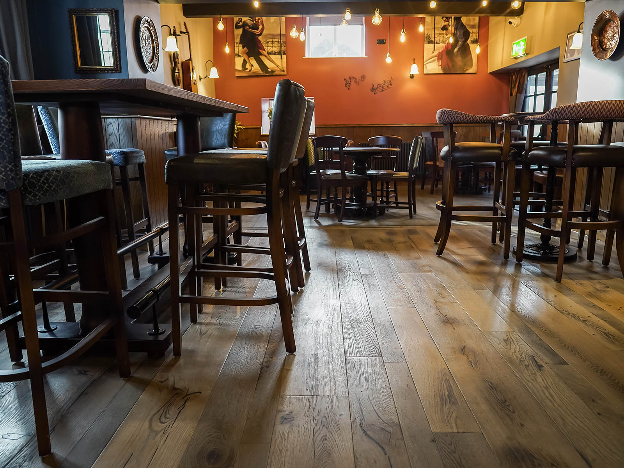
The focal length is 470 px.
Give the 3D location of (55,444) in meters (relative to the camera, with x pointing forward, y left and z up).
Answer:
(1.26, 0.68, -0.56)

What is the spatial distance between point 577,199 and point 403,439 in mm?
3696

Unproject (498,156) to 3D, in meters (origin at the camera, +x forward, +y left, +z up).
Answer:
(3.07, -1.22, 0.51)

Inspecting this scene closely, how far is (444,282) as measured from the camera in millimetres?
2683

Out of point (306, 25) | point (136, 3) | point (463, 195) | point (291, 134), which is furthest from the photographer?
point (306, 25)

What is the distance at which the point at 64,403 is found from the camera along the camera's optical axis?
4.81ft

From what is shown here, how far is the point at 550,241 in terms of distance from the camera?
380cm

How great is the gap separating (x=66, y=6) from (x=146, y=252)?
3297 millimetres

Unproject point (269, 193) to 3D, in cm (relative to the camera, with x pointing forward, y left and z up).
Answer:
(168, 15, 14)

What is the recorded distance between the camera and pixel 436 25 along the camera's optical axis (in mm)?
8484

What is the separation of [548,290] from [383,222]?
2332 mm

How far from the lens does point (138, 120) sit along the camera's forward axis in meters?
3.86

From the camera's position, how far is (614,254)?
331 centimetres

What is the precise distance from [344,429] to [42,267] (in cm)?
132

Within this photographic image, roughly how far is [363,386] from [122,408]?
751 mm

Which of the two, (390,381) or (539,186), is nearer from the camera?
(390,381)

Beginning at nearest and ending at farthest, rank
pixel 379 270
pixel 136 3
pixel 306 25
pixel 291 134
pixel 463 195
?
pixel 291 134 → pixel 379 270 → pixel 136 3 → pixel 463 195 → pixel 306 25

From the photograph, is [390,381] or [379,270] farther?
[379,270]

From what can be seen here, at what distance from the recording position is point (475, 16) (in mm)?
8367

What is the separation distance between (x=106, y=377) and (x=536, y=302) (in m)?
1.96

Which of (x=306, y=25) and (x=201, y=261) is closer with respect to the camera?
(x=201, y=261)

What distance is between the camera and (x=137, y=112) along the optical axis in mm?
2332

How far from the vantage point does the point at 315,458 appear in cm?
120
